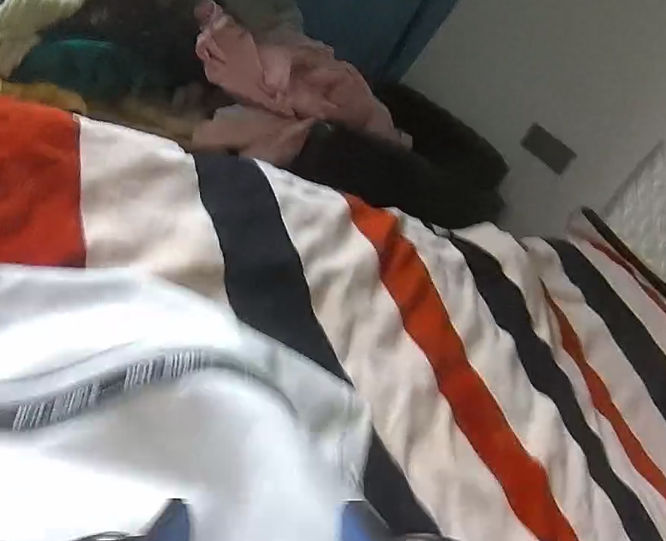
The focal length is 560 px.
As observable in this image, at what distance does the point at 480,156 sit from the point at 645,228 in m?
0.597

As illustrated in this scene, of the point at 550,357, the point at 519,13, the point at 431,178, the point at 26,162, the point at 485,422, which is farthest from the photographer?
the point at 519,13

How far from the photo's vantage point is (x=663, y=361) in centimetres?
89.7

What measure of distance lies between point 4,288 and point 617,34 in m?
1.764

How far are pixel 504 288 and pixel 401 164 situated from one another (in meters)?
0.562

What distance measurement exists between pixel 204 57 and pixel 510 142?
101.7 cm

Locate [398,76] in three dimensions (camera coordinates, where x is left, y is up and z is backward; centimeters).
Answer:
(-26.1, 75.3, -206.1)

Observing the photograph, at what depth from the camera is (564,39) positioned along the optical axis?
1599 millimetres

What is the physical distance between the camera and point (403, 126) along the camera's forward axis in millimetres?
1856

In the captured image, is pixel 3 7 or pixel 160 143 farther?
pixel 3 7

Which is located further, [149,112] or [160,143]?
[149,112]

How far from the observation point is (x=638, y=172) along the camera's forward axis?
132.0cm

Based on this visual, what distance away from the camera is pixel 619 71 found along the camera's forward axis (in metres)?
1.448

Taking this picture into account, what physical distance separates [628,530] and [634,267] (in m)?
0.809

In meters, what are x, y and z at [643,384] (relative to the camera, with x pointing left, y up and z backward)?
(-0.545, -0.171, -0.855)

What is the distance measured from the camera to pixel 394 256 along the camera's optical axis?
0.634 meters

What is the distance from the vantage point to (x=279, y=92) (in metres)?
1.206

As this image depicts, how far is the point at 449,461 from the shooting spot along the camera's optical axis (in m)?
0.415

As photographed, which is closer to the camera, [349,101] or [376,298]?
[376,298]

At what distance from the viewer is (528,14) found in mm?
1702

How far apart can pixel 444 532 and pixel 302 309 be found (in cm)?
21.2

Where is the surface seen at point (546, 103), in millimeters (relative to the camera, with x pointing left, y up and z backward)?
(-675, 548, -1632)

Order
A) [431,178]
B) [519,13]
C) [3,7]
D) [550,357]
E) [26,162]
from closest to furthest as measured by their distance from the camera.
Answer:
[26,162], [550,357], [3,7], [431,178], [519,13]
